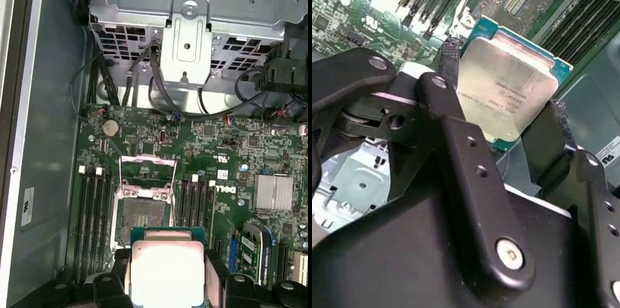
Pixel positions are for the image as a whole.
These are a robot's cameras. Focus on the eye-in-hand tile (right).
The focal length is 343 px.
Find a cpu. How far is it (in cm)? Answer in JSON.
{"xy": [509, 88], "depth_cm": 14.3}
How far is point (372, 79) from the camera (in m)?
0.096
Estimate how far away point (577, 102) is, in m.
0.306
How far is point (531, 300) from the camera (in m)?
0.063
